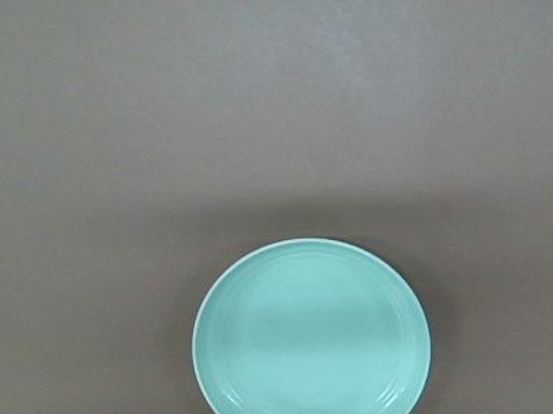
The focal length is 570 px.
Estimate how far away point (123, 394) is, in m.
0.510
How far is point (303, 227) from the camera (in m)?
0.472
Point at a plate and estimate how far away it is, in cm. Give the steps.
Location: (313, 335)
Edge pixels: (193, 349), (429, 349)
Apparent size = 429 − 193 = 236 px
Actual size ≈ 19.6 cm
Distance = focal length × actual size ÷ apparent size = 570 × 19.6 ÷ 236 = 47.3 cm
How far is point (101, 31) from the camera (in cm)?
43.5
